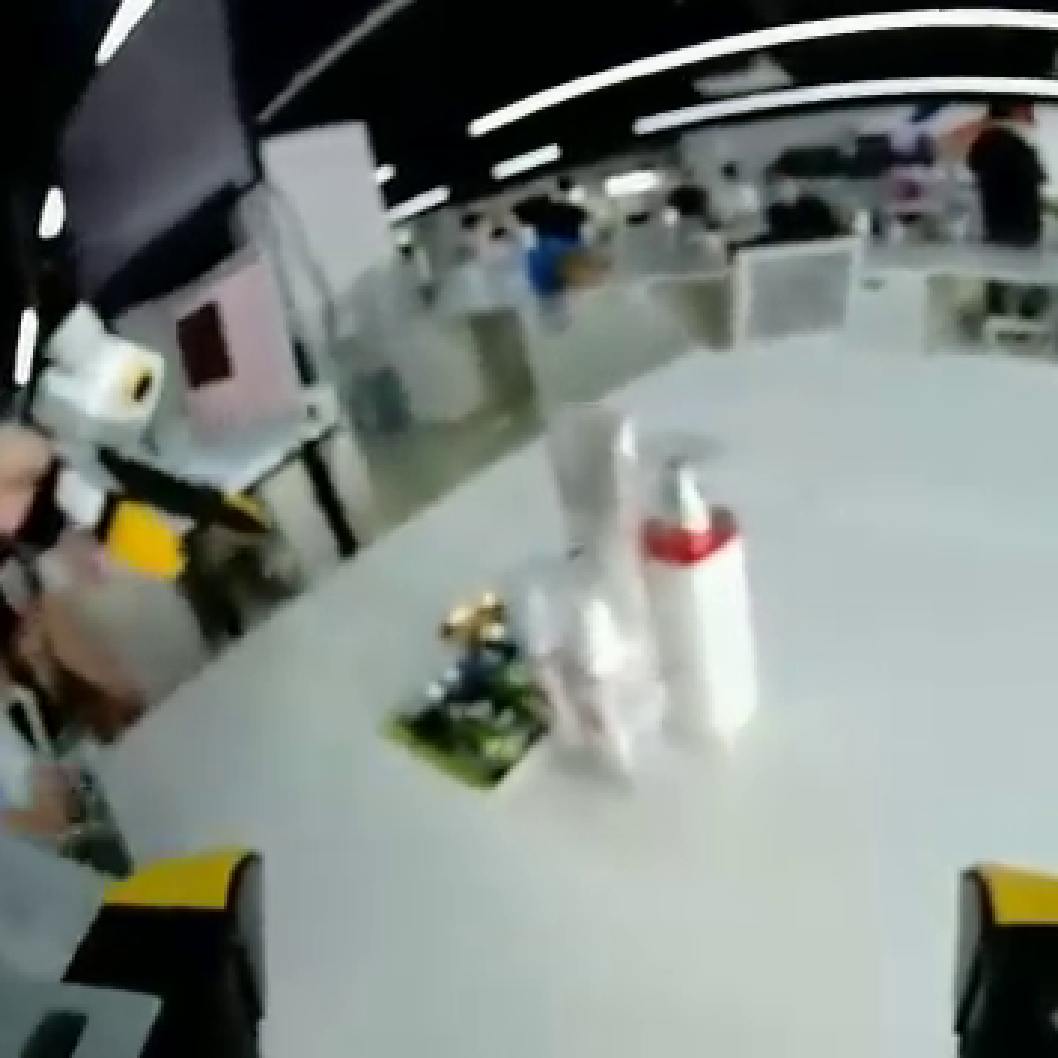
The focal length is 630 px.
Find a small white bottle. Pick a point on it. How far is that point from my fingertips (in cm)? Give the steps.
Where the fingertips would meet: at (648, 836), depth ≈ 12.8 cm
Small white bottle: at (692, 540), depth ≈ 27.9 cm
Forward = object depth - fingertip depth = 27.9 - 12.8 = 15.1 cm
Right of the fingertips ≈ 3.2 cm
Down from the fingertips ≈ -7.2 cm
Straight-line distance = √(forward² + right² + down²) = √(15.1² + 3.2² + (-7.2)²) = 17.0 cm
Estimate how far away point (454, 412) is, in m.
3.842
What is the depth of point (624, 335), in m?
2.717
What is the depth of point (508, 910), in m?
0.271
